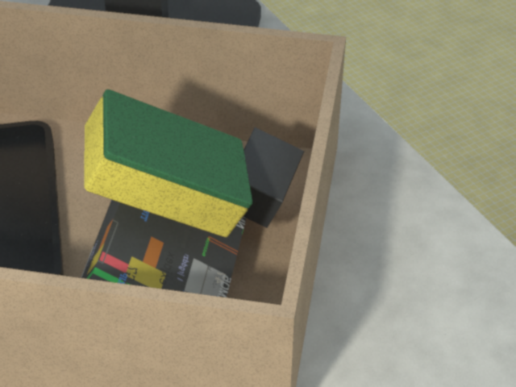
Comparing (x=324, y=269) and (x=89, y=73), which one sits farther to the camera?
(x=89, y=73)

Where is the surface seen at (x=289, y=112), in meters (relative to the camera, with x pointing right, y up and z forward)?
(0.028, 0.070, 0.901)

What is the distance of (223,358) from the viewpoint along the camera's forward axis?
673 mm

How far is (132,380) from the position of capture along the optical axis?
0.707 metres

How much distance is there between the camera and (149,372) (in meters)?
0.698

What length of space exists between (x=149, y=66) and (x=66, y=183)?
0.123 meters

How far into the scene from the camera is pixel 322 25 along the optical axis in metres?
2.705

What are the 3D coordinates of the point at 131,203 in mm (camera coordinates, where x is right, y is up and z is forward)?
(-86, -7, 707)

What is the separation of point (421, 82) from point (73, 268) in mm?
1827

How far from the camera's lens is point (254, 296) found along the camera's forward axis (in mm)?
800

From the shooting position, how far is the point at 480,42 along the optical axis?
8.713 ft

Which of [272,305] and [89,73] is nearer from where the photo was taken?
[272,305]

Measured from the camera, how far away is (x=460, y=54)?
2.617 m

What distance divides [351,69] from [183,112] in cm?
168.9

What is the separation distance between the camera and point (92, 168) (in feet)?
2.271

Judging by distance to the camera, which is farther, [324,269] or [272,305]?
[324,269]

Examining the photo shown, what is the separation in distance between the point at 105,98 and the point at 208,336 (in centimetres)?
18.2

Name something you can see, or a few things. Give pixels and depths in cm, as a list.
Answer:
- block [268, 174]: 78.1 cm
